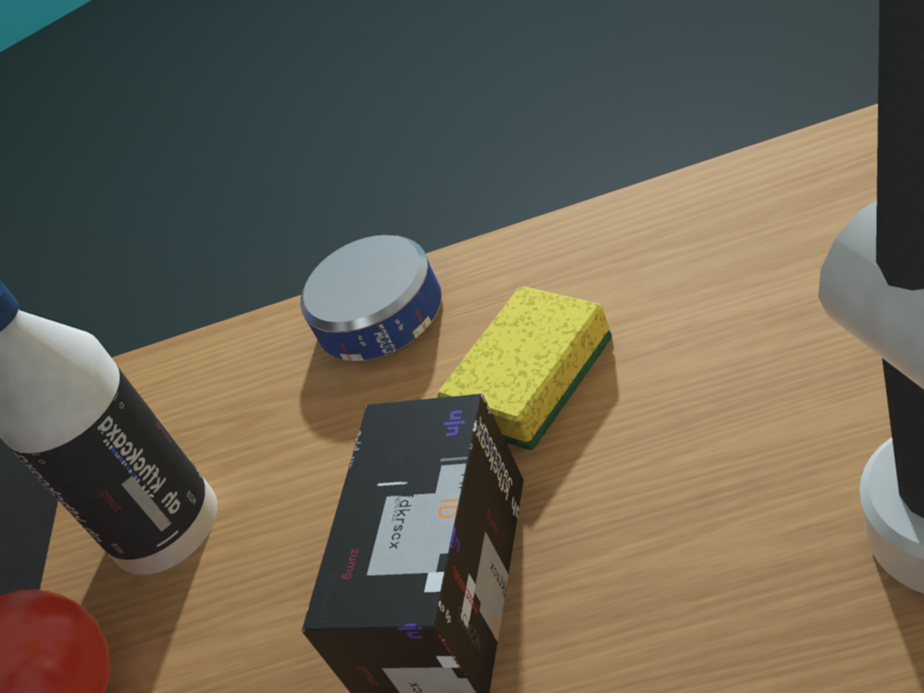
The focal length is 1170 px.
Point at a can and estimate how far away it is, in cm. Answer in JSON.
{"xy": [371, 298], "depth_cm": 70.5}
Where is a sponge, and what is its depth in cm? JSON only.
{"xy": [531, 361], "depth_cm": 63.4}
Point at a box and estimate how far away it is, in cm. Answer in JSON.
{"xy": [419, 550], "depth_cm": 51.1}
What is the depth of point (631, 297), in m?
0.68
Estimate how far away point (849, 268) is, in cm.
41.7
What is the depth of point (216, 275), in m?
2.19
